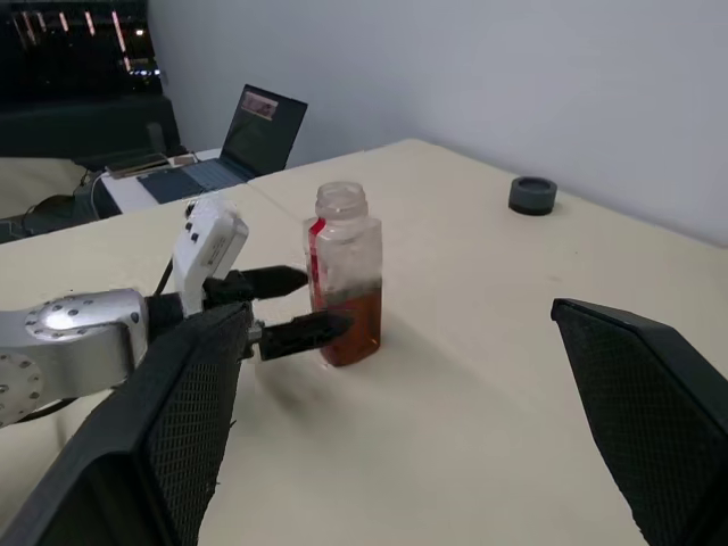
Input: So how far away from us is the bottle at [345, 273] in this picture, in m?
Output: approx. 0.336 meters
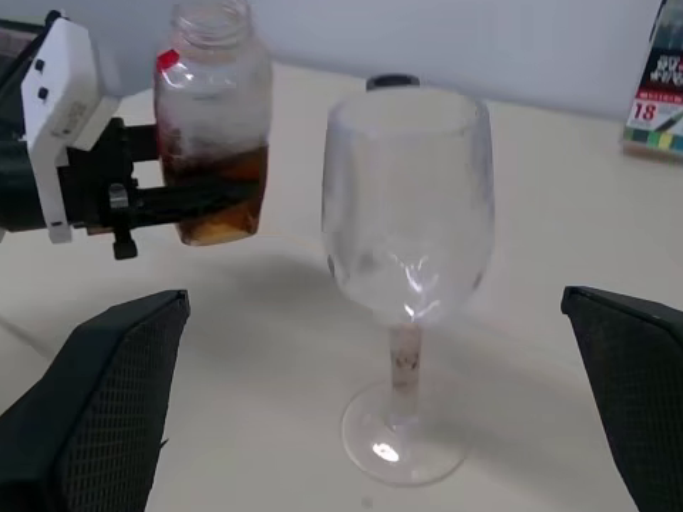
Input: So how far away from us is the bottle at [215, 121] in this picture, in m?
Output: approx. 0.272 meters
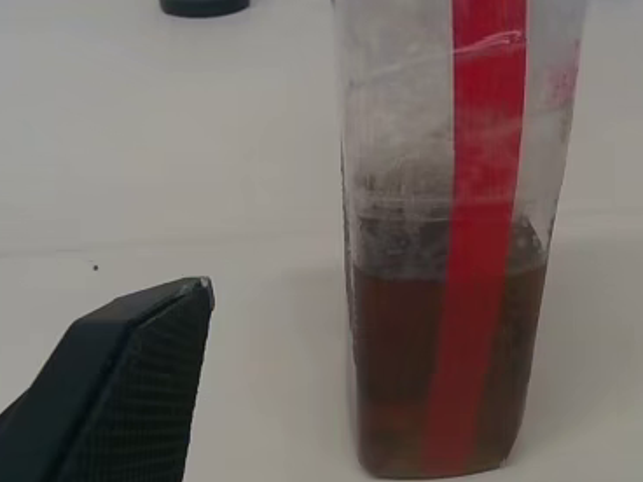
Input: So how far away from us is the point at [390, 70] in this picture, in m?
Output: approx. 0.120 meters
